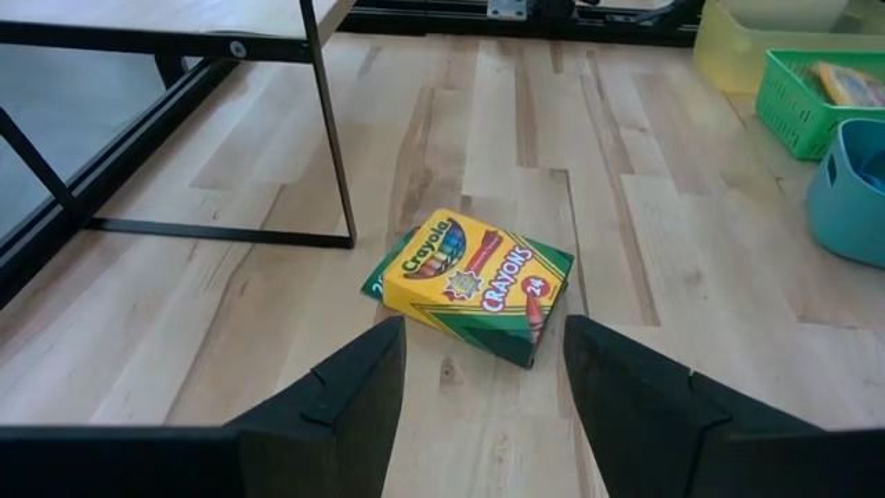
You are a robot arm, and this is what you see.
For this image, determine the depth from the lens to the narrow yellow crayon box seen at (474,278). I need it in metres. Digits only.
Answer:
0.265
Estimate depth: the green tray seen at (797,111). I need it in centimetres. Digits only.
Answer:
38.5
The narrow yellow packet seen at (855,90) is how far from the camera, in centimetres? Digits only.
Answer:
38.6
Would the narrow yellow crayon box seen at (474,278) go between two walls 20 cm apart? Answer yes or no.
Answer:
yes
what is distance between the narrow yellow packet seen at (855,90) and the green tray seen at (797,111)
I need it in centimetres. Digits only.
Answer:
5.3
